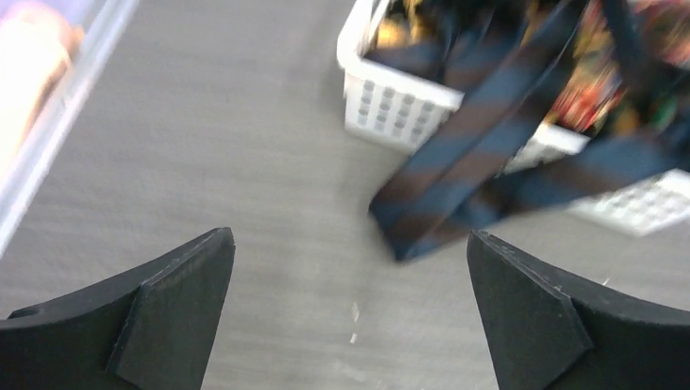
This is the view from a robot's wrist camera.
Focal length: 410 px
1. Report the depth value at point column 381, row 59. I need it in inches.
Roughly 12.0 in.
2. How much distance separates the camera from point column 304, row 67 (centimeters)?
Roughly 37.3 cm.
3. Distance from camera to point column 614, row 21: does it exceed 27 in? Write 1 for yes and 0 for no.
0
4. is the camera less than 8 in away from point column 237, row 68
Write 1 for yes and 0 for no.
0
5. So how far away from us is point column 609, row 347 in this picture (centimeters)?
Roughly 6.6 cm.
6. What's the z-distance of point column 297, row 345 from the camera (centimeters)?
Roughly 27.0 cm.
